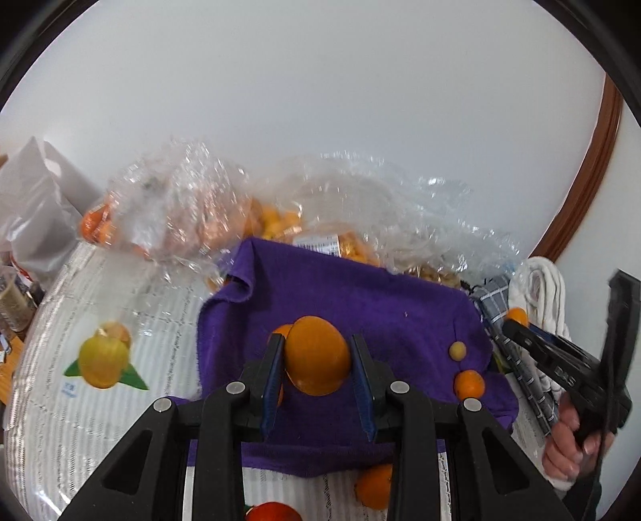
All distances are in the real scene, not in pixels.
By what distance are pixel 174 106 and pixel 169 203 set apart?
6.47 inches

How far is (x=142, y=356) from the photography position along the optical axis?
0.163 meters

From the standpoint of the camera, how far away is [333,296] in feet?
0.928

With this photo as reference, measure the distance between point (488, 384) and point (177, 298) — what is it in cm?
38.0

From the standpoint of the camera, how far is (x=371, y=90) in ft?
0.830

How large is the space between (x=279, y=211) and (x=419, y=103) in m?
0.257

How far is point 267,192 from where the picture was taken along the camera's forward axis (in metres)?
0.288

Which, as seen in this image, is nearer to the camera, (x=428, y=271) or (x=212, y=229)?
(x=212, y=229)

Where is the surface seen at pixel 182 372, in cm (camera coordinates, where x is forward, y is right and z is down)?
(17.0, -11.0, 7.7)

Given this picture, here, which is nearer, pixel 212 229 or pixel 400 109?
pixel 212 229

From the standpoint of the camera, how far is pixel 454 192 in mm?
294

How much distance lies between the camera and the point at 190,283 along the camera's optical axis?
0.767 ft

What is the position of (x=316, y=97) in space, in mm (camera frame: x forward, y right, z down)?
(258, -1, -235)

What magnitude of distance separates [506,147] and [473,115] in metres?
0.107

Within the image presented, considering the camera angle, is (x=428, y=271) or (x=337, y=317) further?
(x=428, y=271)

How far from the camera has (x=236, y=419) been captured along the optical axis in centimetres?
6.5

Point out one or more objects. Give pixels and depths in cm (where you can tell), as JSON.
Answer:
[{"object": "orange", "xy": [373, 485], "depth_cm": 12.6}, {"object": "purple towel", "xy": [361, 297], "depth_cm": 29.7}, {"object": "fruit-printed tablecloth", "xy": [100, 401]}]

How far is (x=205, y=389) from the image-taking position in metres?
0.137
